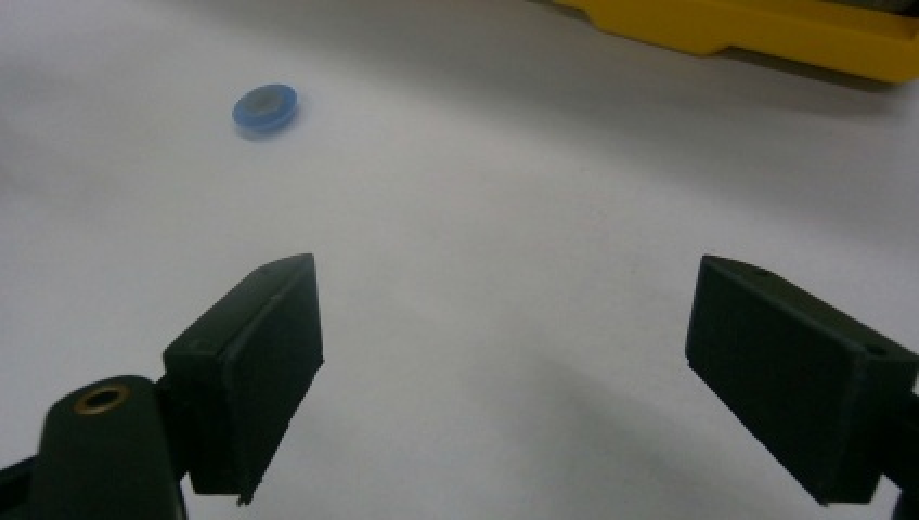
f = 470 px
The span of the disc from edge to edge is 3.0 centimeters.
